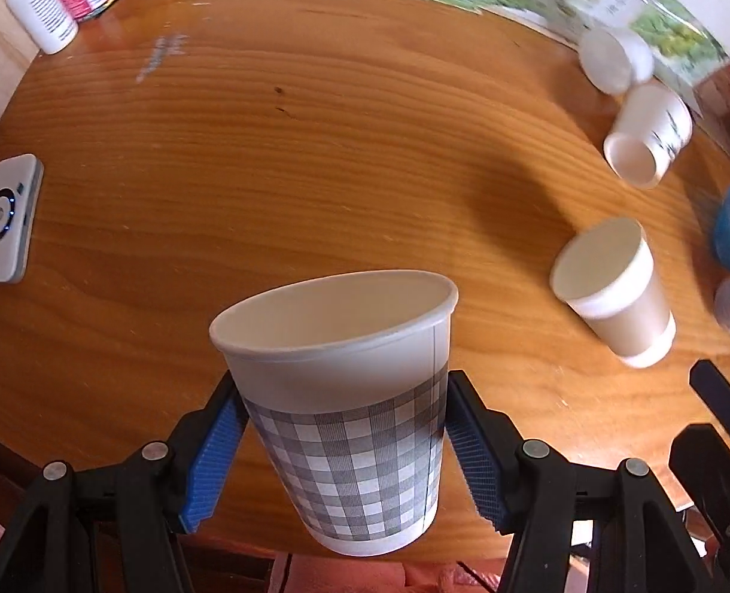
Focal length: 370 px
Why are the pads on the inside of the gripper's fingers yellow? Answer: The pads on the gripper's fingers are blue, not yellow.
Compare the depth of the surface at (591, 222) and the surface at (157, 124); which is closer to the camera? Return JSON. Answer: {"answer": "surface at (157, 124)"}
What's the depth to the surface at (554, 349)? Report lengths in millimeters. Return JSON. Answer: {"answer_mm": 223}
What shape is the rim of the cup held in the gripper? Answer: The rim is round, and looks like an oval from this angle.
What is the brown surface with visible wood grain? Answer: A wooden tabletop
What's the distance to the surface at (414, 504) from the camera position? Report lengths in millimeters. Return JSON. Answer: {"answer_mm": 99}
Is the checked cup near (347, 422) out past 30mm from the camera? Return JSON. Answer: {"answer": true}
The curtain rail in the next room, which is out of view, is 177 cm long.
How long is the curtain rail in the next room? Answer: 177 cm
